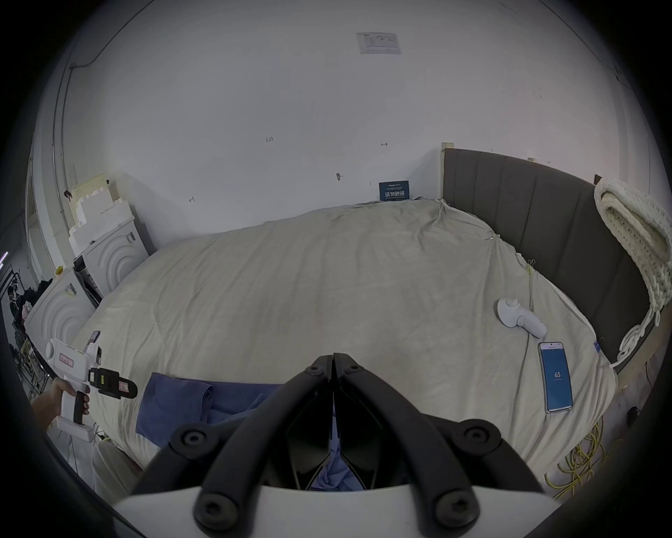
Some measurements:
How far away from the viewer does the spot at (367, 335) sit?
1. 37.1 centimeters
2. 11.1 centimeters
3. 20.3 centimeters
1. 37.1 centimeters

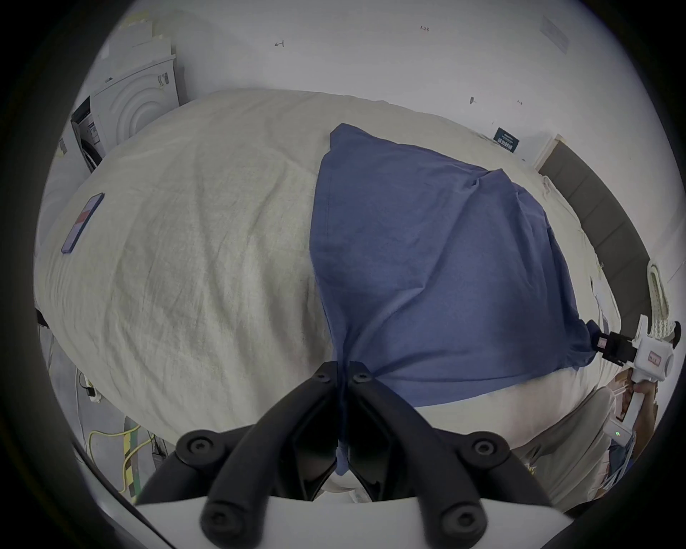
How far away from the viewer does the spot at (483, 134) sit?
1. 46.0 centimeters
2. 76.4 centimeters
2. 76.4 centimeters

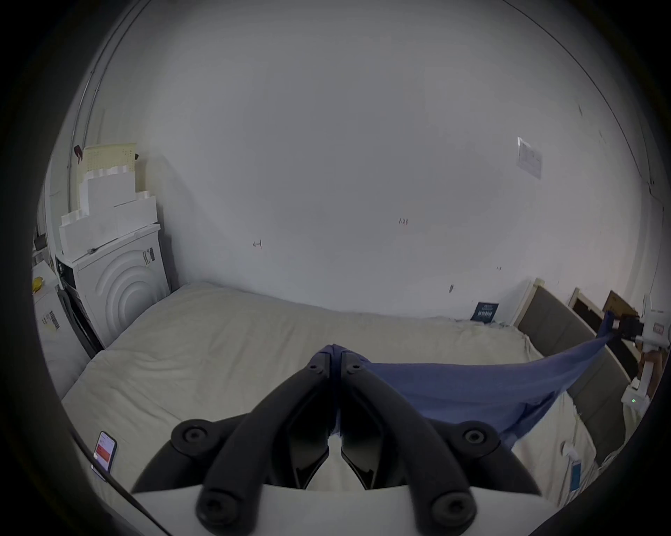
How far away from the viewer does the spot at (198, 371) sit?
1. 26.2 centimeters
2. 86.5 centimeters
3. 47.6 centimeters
3. 47.6 centimeters

